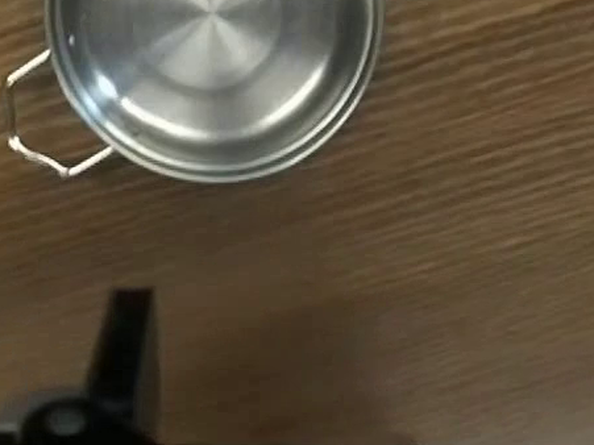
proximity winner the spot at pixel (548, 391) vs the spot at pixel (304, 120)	the spot at pixel (304, 120)
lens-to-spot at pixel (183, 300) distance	33.7 cm
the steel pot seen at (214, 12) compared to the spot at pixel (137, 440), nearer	the spot at pixel (137, 440)
